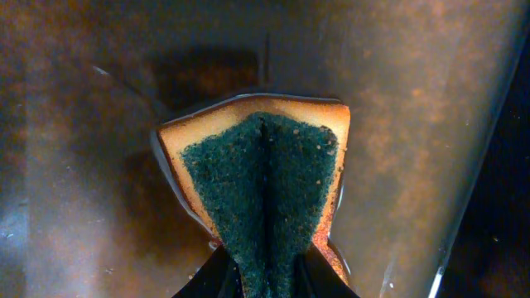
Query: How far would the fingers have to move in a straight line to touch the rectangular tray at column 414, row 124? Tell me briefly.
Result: Around 7.3 centimetres, I'd say.
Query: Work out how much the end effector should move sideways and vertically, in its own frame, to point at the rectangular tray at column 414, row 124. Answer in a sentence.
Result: Move the gripper 5.8 centimetres to the right and 3.5 centimetres up.
